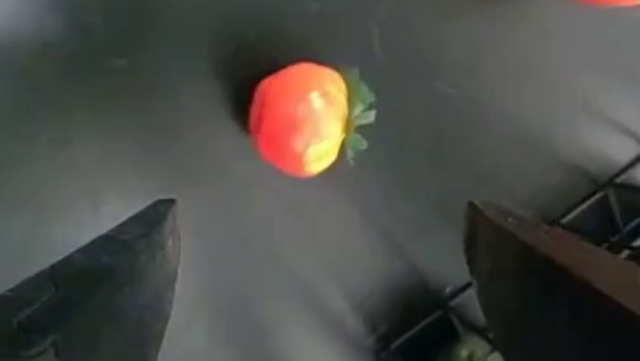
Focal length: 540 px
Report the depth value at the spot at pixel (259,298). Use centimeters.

20.0

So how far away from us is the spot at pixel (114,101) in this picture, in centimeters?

16.0

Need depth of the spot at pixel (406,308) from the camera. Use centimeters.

22.6

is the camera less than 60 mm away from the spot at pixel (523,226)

nope

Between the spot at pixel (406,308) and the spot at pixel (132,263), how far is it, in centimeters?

16.3

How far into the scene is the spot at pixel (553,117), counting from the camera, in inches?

8.7

